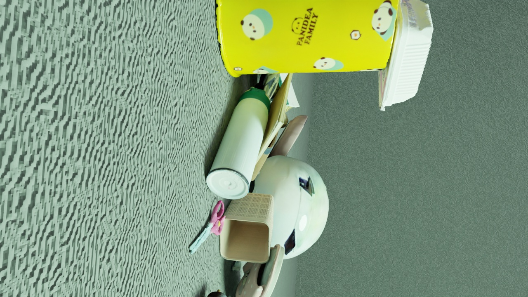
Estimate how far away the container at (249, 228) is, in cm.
71.4
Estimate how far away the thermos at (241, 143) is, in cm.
64.7
